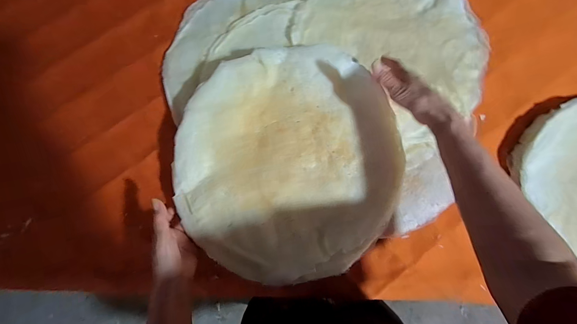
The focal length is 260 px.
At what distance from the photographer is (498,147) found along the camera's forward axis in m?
0.48

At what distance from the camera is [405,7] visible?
51.4 centimetres

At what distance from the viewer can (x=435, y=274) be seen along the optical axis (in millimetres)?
440

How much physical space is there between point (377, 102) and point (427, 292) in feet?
1.09

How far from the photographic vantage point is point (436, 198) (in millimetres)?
450

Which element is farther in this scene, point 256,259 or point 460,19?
point 460,19

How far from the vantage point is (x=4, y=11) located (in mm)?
497

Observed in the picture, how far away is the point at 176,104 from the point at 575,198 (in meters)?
0.73

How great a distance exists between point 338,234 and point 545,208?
0.38 metres

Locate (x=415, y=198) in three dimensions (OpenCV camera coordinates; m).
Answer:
(0.224, 0.064, 0.454)

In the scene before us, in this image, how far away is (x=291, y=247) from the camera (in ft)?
1.32

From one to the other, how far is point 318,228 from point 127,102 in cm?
41.9

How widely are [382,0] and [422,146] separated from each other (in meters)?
0.30

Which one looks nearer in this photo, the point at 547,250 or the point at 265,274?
the point at 547,250

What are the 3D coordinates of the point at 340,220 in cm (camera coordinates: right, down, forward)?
(8.4, 9.6, 41.7)

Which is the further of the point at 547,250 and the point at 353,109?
the point at 353,109

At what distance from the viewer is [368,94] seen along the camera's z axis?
43.6cm

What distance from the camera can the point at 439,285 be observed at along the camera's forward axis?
17.22 inches

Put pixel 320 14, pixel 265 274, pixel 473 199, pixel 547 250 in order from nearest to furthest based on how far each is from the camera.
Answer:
pixel 547 250 → pixel 473 199 → pixel 265 274 → pixel 320 14

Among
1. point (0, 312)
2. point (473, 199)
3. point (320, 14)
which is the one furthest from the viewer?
point (0, 312)

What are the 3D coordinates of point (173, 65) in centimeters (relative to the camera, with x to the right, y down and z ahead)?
(-21.3, -17.9, 47.5)

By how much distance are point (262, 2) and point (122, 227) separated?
19.26 inches

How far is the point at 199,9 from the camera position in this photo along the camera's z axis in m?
0.51
